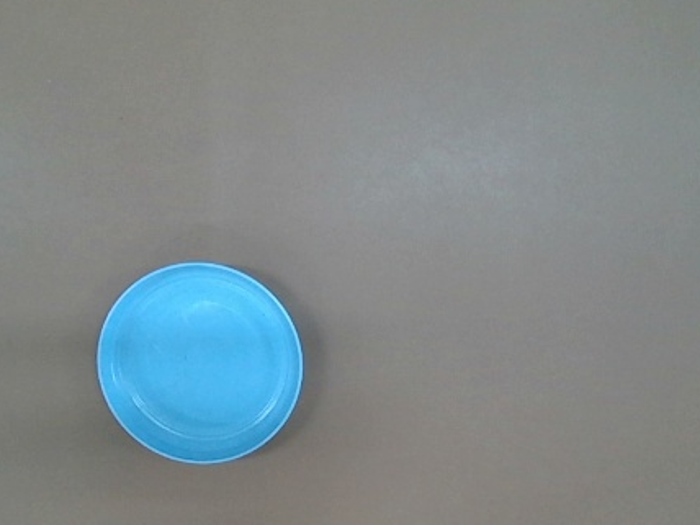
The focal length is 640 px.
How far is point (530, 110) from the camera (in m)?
0.590
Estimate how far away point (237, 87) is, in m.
0.590
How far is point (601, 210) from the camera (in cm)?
60.4
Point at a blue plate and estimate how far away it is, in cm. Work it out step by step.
Position in the image: (197, 345)
Opposite edges: (97, 363), (301, 363)
Size in pixels = 301 - 97 = 204 px
Real size ~ 19.7 cm
Distance = focal length * real size / size in pixels = 640 * 19.7 / 204 = 61.8 cm
